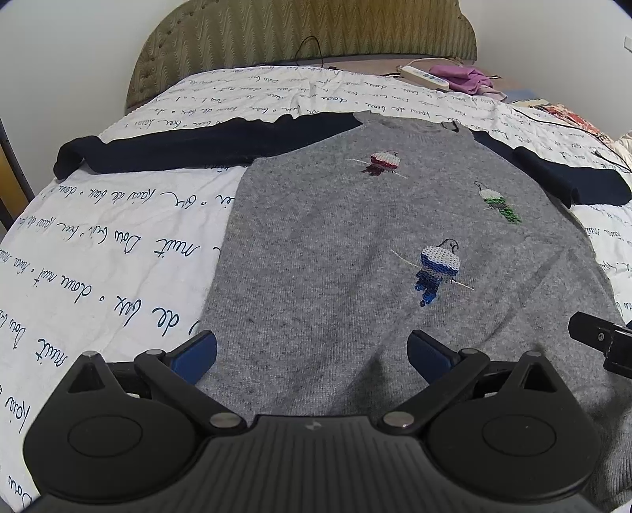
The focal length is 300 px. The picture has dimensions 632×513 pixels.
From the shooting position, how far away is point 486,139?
0.407 m

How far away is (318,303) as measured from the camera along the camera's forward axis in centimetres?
20.2

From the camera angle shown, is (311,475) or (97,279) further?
(97,279)

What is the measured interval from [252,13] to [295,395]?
1.054 m

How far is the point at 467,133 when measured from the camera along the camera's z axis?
41.2 centimetres

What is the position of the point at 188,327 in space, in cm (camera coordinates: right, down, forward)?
(-8.8, 4.6, 19.2)

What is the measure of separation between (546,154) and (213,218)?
0.584 m

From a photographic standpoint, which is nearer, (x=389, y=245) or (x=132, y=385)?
(x=132, y=385)

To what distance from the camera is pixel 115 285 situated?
0.208 m

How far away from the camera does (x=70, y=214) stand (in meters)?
0.268

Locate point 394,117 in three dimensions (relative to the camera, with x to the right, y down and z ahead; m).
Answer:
(0.132, -0.236, 0.432)

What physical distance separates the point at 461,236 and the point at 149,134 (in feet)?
1.502

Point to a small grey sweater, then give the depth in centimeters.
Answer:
(336, 253), 23.1 centimeters

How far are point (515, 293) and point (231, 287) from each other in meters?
0.226

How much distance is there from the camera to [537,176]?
333 mm

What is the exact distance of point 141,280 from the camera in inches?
8.42

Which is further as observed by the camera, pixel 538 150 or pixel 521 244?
pixel 538 150

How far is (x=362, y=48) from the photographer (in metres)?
1.029
